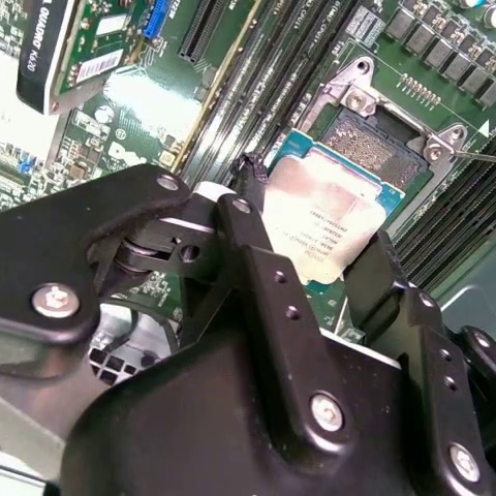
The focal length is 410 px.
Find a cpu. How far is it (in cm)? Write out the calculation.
Position in the image: (326, 208)
Endpoints: (266, 185), (365, 244)
Size in pixels = √((365 - 266)² + (244 - 185)²) = 115 px
Actual size ≈ 4.3 cm
Distance = focal length · actual size / size in pixels = 410 · 4.3 / 115 = 15.3 cm
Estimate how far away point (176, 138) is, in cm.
20.3
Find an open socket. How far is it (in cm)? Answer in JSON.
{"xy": [381, 140], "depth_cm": 19.6}
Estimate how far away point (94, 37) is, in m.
0.127
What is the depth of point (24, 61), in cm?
12.1
